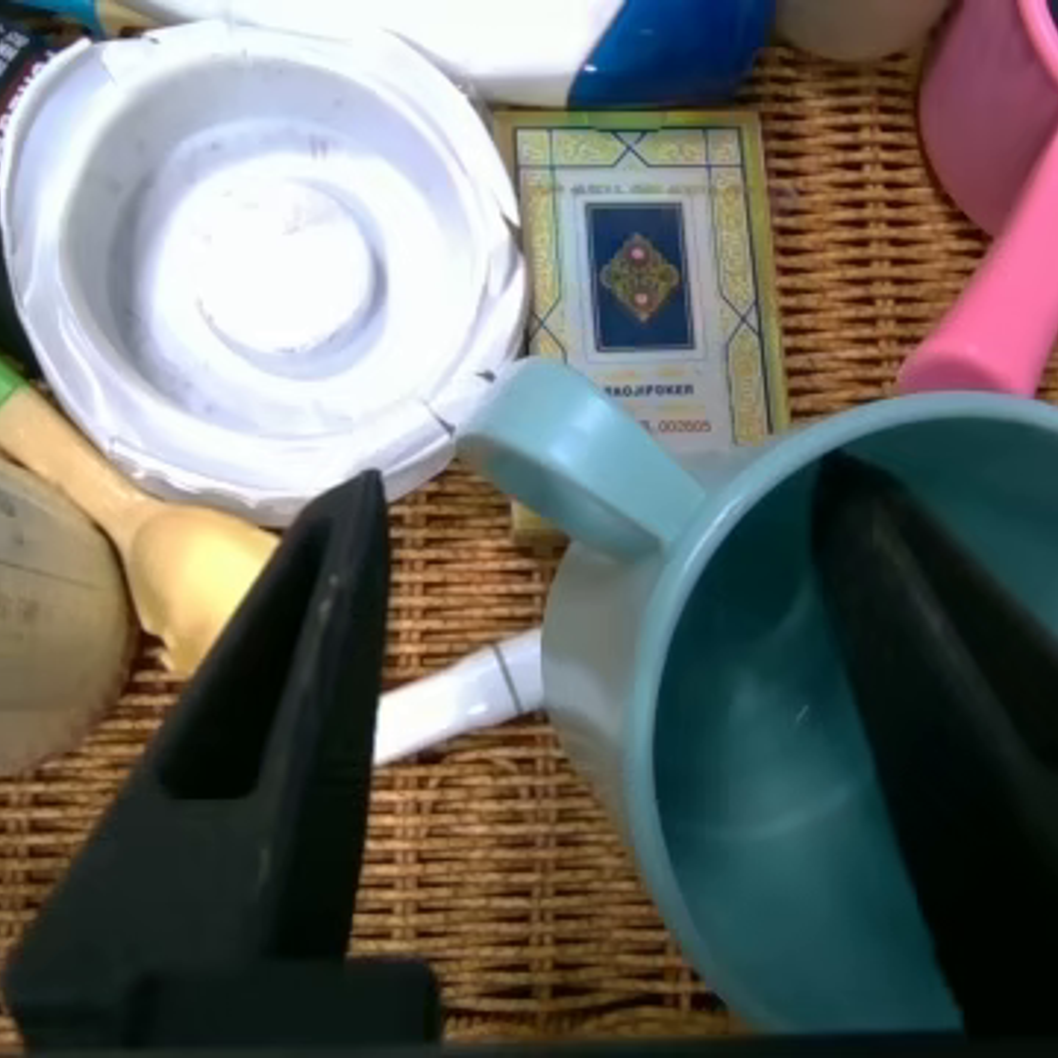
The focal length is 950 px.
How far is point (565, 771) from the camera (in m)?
0.212
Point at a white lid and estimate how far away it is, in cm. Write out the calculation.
Pixel: (257, 195)
Endpoints: (20, 313), (512, 222)
Size in pixels = √((512 - 20)² + (313 - 222)²) = 500 px
Actual size ≈ 10.0 cm
Depth = focal length × actual size / size in pixels = 950 × 10.0 / 500 = 19.0 cm
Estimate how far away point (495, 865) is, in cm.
20.8
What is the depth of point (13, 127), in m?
0.181
